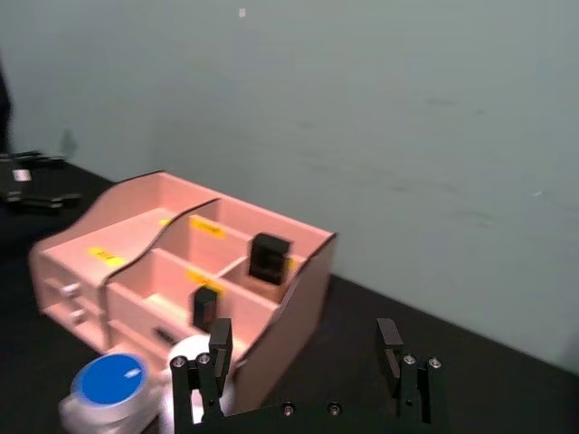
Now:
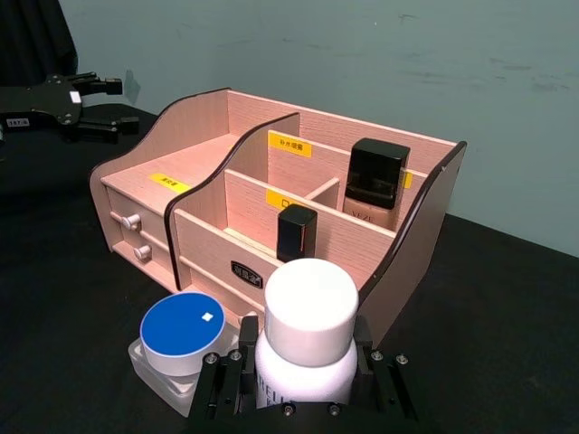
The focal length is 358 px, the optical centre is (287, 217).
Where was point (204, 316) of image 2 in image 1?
[127, 374]
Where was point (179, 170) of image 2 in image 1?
[114, 243]
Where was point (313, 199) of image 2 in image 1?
[222, 276]
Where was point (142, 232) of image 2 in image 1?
[76, 299]
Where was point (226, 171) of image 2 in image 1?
[154, 251]
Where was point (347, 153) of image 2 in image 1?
[250, 240]
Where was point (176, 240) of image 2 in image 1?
[107, 308]
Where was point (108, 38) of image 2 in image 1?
[49, 99]
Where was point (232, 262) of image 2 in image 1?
[154, 329]
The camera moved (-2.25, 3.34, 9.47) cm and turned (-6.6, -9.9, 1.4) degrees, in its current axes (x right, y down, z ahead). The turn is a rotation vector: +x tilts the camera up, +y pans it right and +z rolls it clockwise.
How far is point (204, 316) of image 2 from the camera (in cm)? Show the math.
In image 1: (127, 374)
Lens distortion: small
Without the rotation = (127, 374) rotated by (6.6, 9.9, -1.4) degrees = (204, 322)
Parallax in y = 322 - 316 = 6 px, too small to triangulate
Depth by eye ≈ 23.3 cm
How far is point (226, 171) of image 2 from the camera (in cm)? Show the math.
In image 1: (154, 251)
Lens distortion: small
Without the rotation = (154, 251) rotated by (6.6, 9.9, -1.4) degrees = (222, 211)
Parallax in y = 211 - 171 = 40 px
Pixels from centre = 211 - 217 = -6 px
Depth = (focal length · move down - pixels from centre · move ahead) / parallax = (358 · 3.34 - (-6) · 9.47) / 40 = (1195.72 - (-56.82)) / 40 = 1252.54 / 40 = 31.3 cm
